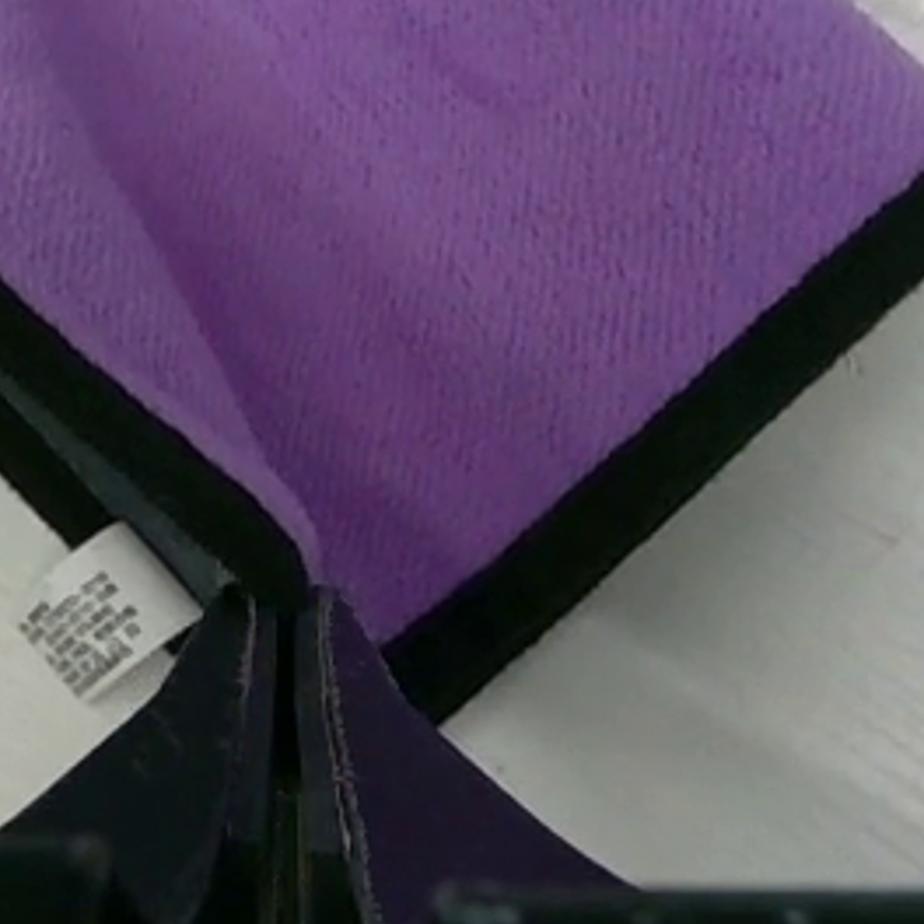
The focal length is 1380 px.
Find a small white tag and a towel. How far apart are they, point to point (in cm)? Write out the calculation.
Small white tag: at (106, 607), depth: about 21.8 cm
Towel: at (253, 64), depth: about 19.5 cm
Offset across the image: about 8.3 cm
Depth offset = 21.8 - 19.5 = 2.3 cm
Distance = sqrt(offset across the image^2 + depth offset^2) = sqrt(8.3^2 + 2.3^2) = 8.6 cm
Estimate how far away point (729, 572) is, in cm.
20.1
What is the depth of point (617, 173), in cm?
18.6
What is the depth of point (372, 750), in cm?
9.8
